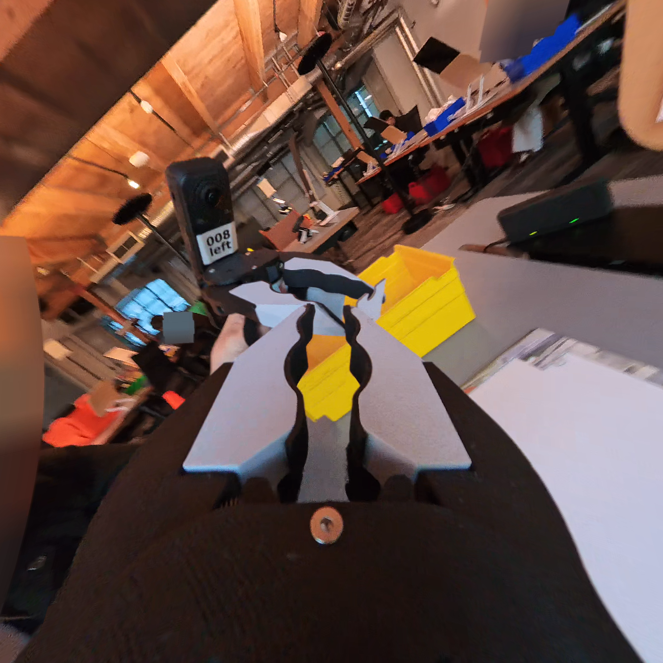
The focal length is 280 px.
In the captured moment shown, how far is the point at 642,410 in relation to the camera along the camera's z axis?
20.9 centimetres

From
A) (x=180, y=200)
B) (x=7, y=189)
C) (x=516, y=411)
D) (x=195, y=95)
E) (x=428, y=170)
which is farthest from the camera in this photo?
(x=195, y=95)

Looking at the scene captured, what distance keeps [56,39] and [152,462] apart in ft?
11.604

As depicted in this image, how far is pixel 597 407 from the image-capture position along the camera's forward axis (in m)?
0.227

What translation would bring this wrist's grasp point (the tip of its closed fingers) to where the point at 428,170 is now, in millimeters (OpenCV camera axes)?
(1279, -2107, 3516)

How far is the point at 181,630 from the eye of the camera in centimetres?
3.9

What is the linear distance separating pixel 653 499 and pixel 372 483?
0.711ft

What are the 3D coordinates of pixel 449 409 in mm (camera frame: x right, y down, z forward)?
(33, 22, 78)

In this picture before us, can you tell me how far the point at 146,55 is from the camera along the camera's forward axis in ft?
7.585

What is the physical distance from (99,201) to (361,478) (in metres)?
6.341

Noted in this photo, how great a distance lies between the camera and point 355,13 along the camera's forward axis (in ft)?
15.734

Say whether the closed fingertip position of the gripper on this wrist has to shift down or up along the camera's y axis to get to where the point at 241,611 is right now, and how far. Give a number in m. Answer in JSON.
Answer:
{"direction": "down", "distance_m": 0.054}

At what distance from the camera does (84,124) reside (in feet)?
8.268

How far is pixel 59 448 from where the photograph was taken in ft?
1.193

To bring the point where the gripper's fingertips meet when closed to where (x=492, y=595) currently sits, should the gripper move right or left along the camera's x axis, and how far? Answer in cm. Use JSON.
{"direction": "right", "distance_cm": 2.6}

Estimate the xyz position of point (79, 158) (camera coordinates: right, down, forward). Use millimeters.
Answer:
(-3363, -2312, 3714)

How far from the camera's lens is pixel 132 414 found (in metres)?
2.417

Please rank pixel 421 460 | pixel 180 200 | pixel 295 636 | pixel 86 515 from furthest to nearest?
pixel 86 515 → pixel 180 200 → pixel 421 460 → pixel 295 636

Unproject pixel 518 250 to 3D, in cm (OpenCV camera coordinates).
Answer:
(30.8, -13.4, 45.8)

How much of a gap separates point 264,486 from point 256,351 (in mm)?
50

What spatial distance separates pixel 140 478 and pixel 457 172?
472.2 cm

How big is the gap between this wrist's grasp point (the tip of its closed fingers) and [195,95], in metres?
5.525

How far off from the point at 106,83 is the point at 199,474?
3.665m

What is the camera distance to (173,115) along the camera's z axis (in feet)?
15.284

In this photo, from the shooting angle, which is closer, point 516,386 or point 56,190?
point 516,386

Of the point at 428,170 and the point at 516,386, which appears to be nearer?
the point at 516,386
